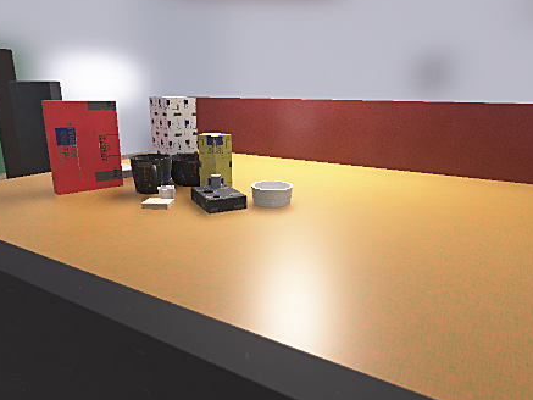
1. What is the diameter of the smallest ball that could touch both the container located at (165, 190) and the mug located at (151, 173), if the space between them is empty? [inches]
0.7 inches.
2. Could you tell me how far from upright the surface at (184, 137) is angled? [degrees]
0 deg.
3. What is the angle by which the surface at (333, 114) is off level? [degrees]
90 deg.
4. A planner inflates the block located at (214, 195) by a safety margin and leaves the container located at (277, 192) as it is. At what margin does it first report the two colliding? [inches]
1.0 inches.
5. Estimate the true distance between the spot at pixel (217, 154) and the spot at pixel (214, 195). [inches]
5.2 inches.
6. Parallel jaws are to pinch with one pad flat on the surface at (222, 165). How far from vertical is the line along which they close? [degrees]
90 deg.
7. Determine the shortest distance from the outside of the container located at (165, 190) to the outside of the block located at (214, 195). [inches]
1.3 inches.
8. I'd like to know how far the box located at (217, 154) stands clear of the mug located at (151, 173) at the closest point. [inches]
2.6 inches.
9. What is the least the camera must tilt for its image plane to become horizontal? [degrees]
74 deg.
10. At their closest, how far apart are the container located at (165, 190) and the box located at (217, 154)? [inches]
3.4 inches.
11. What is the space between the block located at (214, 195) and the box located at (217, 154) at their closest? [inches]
0.5 inches.
